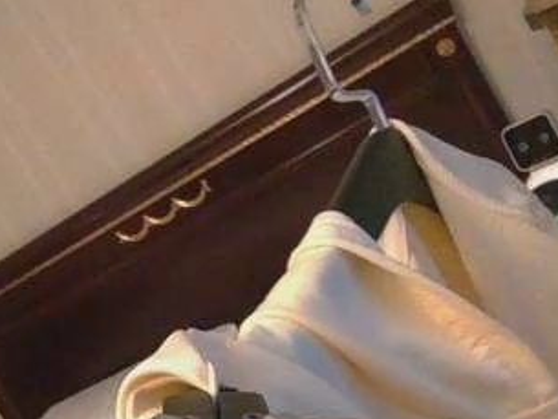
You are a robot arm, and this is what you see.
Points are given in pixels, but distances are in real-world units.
[request] Please compute the straight-line distance between the point at [17, 350] and the point at [143, 246].
[reply] Around 0.63m
[request] Work out how far the point at [143, 246] is from the camera's viewpoint.
[reply] Around 2.23m
[request] What is the distance between the point at [123, 290] and the point at [257, 233], measured point to point?
[reply] Around 0.48m
[request] depth from camera for the point at [257, 233]
[reply] Around 2.17m
